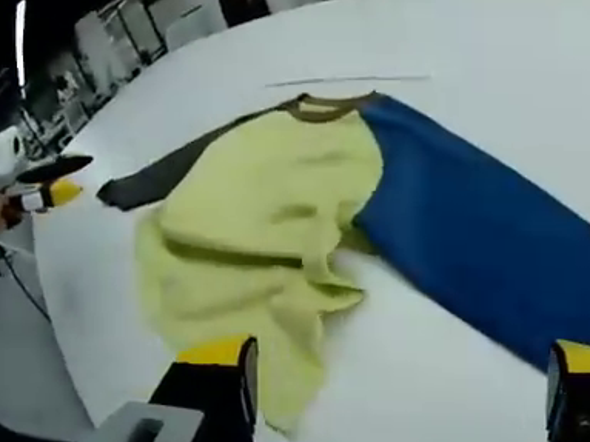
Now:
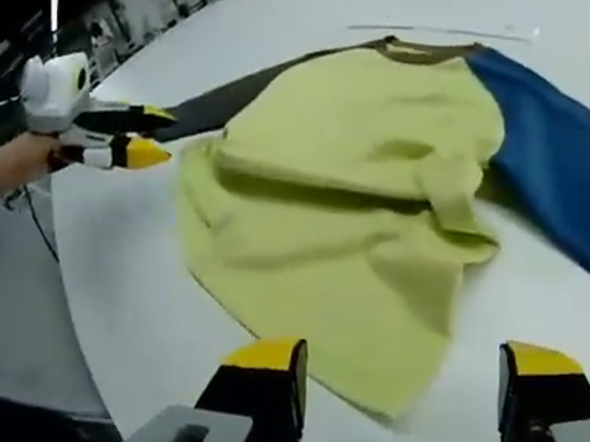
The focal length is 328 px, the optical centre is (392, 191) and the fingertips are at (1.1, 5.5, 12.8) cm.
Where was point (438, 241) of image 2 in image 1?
[311, 291]
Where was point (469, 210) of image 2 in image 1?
[323, 268]
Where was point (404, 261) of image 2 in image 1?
[289, 308]
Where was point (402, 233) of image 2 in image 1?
[286, 286]
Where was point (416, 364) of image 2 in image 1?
[300, 388]
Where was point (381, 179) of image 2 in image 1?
[272, 241]
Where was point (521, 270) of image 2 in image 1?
[387, 312]
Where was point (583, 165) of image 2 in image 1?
[453, 206]
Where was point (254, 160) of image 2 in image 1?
[184, 232]
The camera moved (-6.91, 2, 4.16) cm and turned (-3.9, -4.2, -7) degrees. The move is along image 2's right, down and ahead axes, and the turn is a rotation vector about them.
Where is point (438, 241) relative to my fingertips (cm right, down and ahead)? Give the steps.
In image 1: (311, 291)
Lens distortion: small
Corrected for the turn = (311, 291) rotated by (3.9, 4.2, 7) degrees = (327, 257)
Parallax in x = 327 - 438 = -111 px
Pixels from centre = 327 - 392 = -65 px
Depth = (focal length * move right - pixels from centre * move ahead) / parallax = (328 * (-6.91) - (-65) * 4.16) / (-111) = (-2266.48 - (-270.4)) / (-111) = -1996.08 / (-111) = 18.0 cm
Right of the camera = (x - centre x) * depth / focal length = (438 - 392) * 18.0 / 328 = 2.5 cm
Down from the camera = (y - centre y) * depth / focal length = (241 - 191) * 18.0 / 328 = 2.7 cm
Offset = (right, down, depth) - fingertips = (2.5, 2.7, 18.0) - (1.1, 5.5, 12.8) = (1.4, -2.8, 5.2) cm
Would closing now pinch that exact spot? no
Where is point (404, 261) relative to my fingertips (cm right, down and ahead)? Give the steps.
In image 1: (289, 308)
Lens distortion: too large to triangulate
Depth by eye: about 17.4 cm
Right of the camera = (x - centre x) * depth / focal length = (404 - 392) * 17.4 / 328 = 0.6 cm
Down from the camera = (y - centre y) * depth / focal length = (261 - 191) * 17.4 / 328 = 3.7 cm
Offset = (right, down, depth) - fingertips = (0.6, 3.7, 17.4) - (1.1, 5.5, 12.8) = (-0.5, -1.8, 4.6) cm
Would closing now pinch that exact spot? no
